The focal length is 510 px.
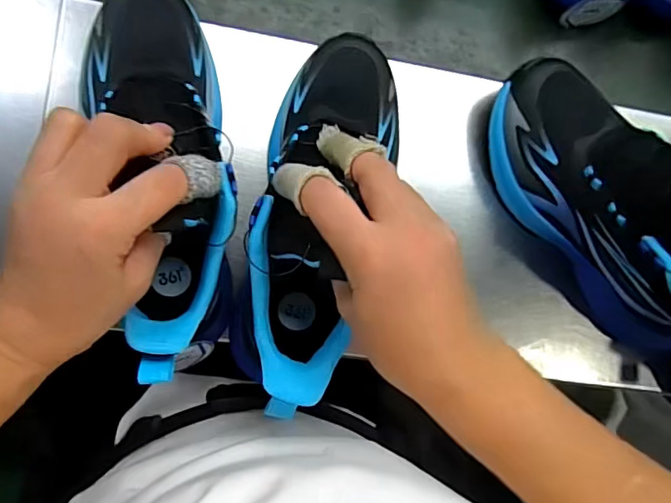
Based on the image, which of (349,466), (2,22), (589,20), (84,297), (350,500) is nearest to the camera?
(84,297)

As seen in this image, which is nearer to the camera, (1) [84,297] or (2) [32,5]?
(1) [84,297]

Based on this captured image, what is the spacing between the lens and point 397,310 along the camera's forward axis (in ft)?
0.758

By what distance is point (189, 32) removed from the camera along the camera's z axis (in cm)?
32.7

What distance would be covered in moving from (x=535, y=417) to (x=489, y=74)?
317mm

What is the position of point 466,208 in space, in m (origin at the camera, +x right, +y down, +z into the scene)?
(0.103, -0.034, 0.415)

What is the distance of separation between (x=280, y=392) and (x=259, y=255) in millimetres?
75

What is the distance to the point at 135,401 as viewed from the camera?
0.368m

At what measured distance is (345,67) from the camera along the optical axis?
34.5 cm

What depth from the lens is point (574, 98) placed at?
0.379 meters

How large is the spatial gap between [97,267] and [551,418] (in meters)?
0.214

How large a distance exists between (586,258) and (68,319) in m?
0.355

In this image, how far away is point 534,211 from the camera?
0.406m

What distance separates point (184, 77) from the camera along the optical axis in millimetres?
309

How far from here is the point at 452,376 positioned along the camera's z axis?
0.236 m

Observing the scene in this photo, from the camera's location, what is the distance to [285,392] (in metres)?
0.269

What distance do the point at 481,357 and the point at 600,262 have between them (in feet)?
0.643

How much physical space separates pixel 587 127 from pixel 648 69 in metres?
0.183

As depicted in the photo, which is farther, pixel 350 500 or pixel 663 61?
pixel 663 61

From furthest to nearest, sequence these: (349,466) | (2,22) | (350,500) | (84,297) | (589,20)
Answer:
(589,20) > (2,22) > (349,466) > (350,500) > (84,297)

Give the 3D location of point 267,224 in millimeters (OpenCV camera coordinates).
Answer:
(-39, -14, 279)

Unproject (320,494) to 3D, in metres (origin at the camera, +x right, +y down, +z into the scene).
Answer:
(-0.008, 0.120, 0.248)

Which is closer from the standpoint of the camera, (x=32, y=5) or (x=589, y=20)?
(x=32, y=5)
